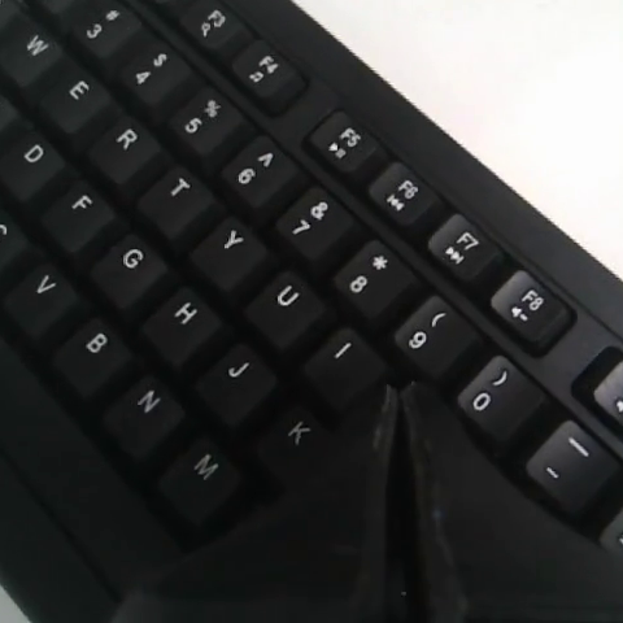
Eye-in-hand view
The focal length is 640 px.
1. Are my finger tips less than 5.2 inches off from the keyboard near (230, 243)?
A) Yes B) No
A
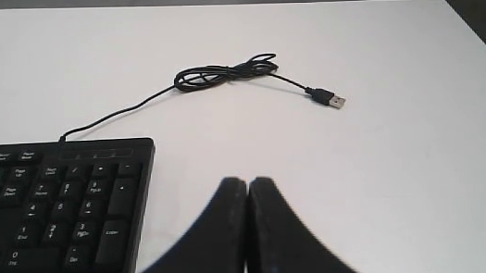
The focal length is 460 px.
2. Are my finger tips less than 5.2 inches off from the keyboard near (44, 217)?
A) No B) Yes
A
